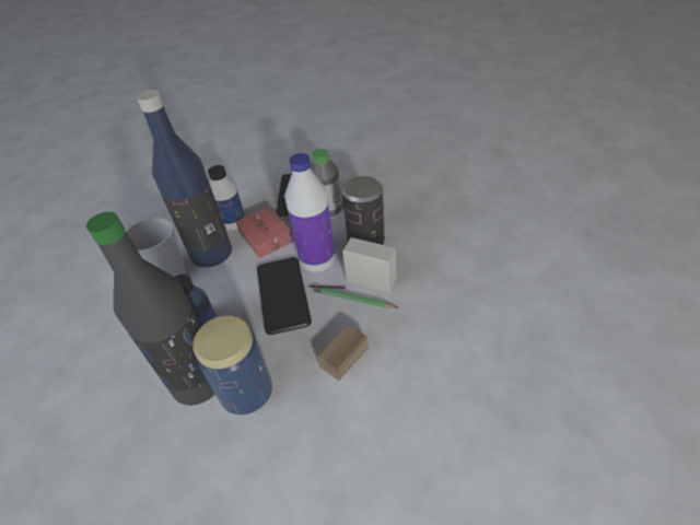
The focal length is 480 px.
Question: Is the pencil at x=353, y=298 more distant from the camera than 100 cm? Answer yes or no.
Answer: no

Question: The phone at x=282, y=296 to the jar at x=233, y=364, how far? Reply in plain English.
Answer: The Euclidean distance from the phone at x=282, y=296 to the jar at x=233, y=364 measures 22 cm.

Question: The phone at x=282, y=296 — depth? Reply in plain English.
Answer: The depth at the phone at x=282, y=296 is 77 cm.

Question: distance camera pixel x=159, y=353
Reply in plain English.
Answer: The depth of pixel x=159, y=353 is 56 cm.

